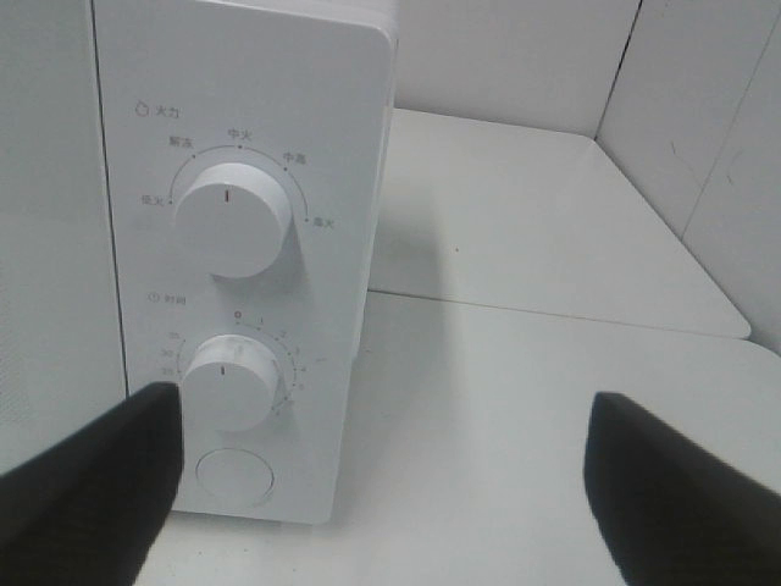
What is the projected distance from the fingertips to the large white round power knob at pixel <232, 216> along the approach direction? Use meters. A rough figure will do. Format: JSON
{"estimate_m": 0.09}

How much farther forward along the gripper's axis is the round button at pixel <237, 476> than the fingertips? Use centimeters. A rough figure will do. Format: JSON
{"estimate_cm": 13}

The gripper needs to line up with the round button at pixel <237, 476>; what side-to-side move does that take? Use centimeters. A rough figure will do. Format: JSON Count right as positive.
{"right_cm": -7}

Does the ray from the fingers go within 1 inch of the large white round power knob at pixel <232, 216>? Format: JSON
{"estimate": false}

